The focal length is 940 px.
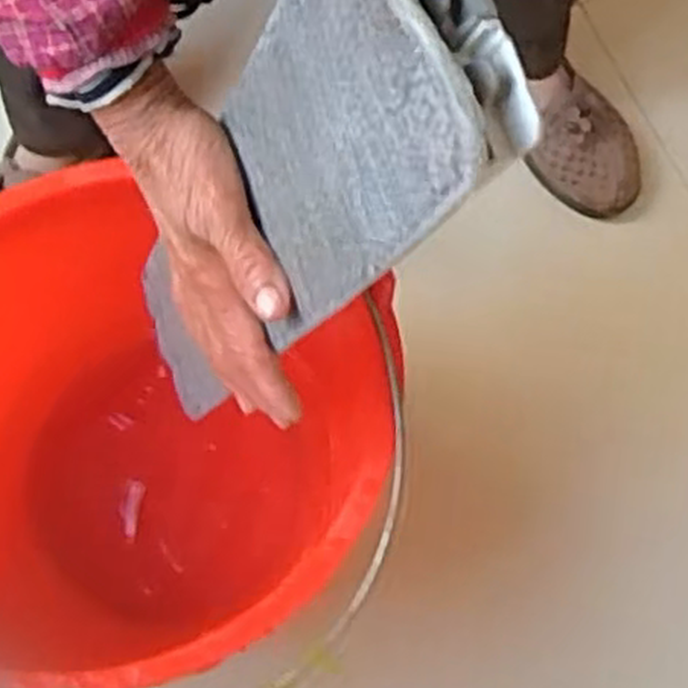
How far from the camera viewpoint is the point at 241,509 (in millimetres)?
735

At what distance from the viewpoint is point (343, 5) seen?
298 mm

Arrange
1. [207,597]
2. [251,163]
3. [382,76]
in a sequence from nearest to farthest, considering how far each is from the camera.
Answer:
[382,76], [251,163], [207,597]

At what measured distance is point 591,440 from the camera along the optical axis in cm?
88.8

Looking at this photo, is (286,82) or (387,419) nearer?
(286,82)

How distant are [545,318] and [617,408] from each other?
0.106 meters

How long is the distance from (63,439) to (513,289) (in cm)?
45.1

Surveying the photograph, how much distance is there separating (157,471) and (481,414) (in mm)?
331

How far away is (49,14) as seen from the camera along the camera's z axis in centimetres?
36.1

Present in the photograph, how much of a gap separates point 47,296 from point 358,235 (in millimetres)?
404

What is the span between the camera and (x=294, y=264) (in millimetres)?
389

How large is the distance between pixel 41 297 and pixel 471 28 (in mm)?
478

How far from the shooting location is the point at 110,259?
71.4cm

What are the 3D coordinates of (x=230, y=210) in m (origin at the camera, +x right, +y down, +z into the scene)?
(-0.049, -0.058, 0.402)

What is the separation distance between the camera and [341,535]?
1.681ft

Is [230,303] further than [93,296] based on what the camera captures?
No

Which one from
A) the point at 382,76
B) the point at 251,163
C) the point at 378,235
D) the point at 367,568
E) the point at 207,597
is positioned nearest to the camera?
the point at 382,76

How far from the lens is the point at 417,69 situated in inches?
10.47

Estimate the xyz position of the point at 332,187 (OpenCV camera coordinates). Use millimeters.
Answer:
(-5, -57, 342)

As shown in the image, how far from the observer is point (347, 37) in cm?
30.2

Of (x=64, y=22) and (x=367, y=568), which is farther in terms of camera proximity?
(x=367, y=568)

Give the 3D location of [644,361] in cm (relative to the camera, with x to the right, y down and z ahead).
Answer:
(27.1, 1.5, 88.7)

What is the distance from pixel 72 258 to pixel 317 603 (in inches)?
12.99
